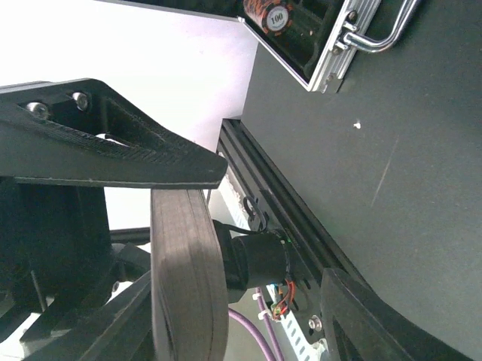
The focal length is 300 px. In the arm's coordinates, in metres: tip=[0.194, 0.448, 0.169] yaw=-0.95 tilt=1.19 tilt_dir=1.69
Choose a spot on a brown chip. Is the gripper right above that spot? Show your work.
Brown chip: pixel (275, 15)
Where the gripper would land: right of the picture
Error right in the picture ≈ -0.205 m
Error up in the picture ≈ 0.228 m
Picture right, in the arm's axes = (cos(yaw), sin(yaw)) = (cos(-0.95), sin(-0.95)) = (0.582, -0.813)
Picture up, in the arm's axes = (-sin(yaw), cos(yaw)) = (0.813, 0.582)
Move = error right × picture right + error up × picture up = -0.205 × (0.582, -0.813) + 0.228 × (0.813, 0.582) = (0.066, 0.299) m
New position = tip + move = (0.194, 0.448) + (0.066, 0.299) = (0.260, 0.747) m
Length of the move = √(0.066² + 0.299²) = 0.306 m
Lined up (within 0.02 m)? 0.306 ≥ 0.02, so no
